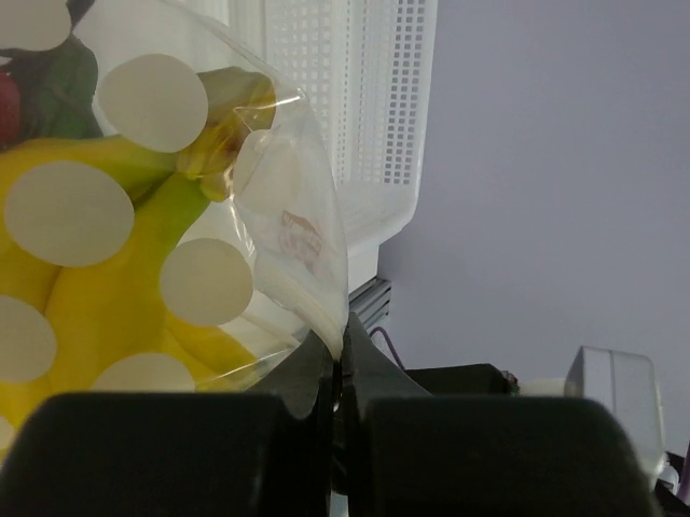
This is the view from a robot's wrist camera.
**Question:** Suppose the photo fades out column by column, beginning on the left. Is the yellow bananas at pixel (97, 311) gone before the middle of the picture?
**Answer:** yes

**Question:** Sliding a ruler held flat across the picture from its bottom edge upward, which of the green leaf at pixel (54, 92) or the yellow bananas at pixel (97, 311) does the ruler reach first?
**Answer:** the yellow bananas

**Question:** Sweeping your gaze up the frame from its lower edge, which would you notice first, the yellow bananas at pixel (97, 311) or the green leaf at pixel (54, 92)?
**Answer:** the yellow bananas

